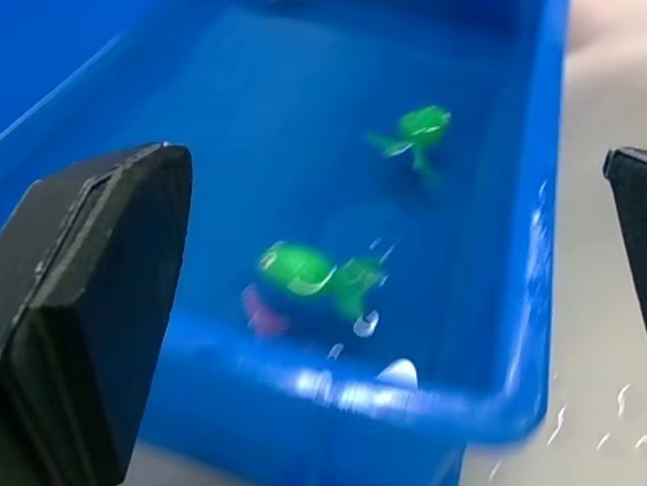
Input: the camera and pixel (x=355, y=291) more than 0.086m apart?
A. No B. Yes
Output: B
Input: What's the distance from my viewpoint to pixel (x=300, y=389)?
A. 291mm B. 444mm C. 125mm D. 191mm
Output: C
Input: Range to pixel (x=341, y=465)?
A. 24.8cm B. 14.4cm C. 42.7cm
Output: B
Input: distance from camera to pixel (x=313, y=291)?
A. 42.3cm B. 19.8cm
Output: B
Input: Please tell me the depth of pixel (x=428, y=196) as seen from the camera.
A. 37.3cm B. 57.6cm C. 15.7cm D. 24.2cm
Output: D
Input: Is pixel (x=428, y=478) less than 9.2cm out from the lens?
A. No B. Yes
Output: A
